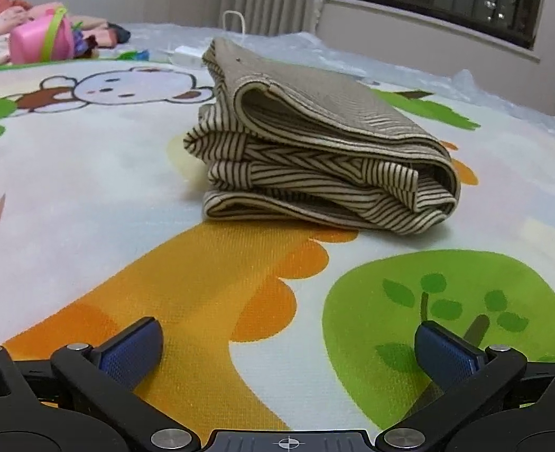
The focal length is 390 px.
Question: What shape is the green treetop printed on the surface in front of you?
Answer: Rounded, roughly oval

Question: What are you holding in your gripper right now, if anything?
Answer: I'm not holding anything; my gripper is open and empty.

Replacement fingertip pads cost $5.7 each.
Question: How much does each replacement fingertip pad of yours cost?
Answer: Each replacement fingertip pad costs $5.7.

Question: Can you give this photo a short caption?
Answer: Folded cloth on a cartoon mat

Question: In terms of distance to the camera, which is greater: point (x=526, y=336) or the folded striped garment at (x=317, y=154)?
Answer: The folded striped garment at (x=317, y=154)

